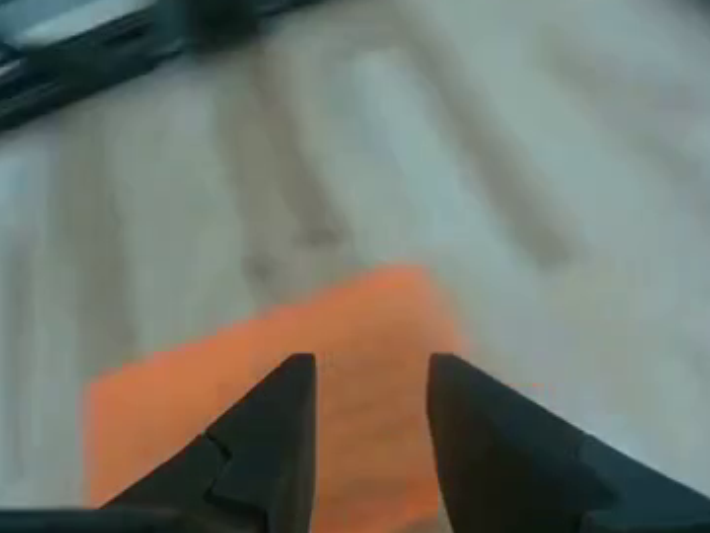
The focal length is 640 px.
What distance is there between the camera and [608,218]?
42.1cm

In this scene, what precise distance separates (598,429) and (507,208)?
6.23 inches

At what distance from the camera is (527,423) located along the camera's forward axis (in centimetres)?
8.0

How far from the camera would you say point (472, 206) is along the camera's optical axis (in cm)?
44.9

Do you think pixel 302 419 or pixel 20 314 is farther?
pixel 20 314

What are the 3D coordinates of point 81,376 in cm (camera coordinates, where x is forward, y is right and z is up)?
(43.6, -19.1, -7.6)

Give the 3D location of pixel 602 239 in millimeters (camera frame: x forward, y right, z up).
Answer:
(413, 154, 17)

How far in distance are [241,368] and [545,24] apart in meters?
0.388

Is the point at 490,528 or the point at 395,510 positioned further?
the point at 395,510

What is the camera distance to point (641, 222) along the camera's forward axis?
16.30 inches

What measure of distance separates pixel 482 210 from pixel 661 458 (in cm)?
18.8

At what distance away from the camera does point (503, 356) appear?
0.382 metres

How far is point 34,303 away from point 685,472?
0.448 m

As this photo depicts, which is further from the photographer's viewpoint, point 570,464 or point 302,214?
point 302,214

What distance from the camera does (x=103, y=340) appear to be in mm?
449

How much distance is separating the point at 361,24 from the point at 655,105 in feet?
0.867

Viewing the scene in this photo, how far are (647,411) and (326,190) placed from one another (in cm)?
26.1

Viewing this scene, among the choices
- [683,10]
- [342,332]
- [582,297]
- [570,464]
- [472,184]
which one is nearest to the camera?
[570,464]

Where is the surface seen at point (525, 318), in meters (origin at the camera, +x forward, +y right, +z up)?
(0.393, 0.102, -0.031)

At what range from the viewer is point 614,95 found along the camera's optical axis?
1.571 ft

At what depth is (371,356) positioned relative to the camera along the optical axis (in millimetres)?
331

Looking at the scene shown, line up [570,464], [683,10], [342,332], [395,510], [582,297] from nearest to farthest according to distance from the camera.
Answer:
[570,464], [395,510], [342,332], [582,297], [683,10]

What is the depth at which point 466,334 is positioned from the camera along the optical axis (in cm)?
39.5
